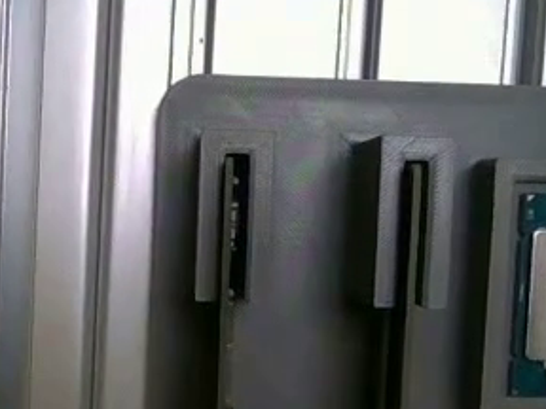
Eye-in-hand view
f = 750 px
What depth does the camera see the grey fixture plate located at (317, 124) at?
It's 176 mm away.
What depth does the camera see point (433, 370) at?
It's 179 mm away.
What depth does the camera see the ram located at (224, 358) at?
It's 161 mm away.
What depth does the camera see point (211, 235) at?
It's 153 mm away.
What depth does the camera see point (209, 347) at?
It's 174 mm away.
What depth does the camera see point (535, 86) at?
It's 185 mm away.
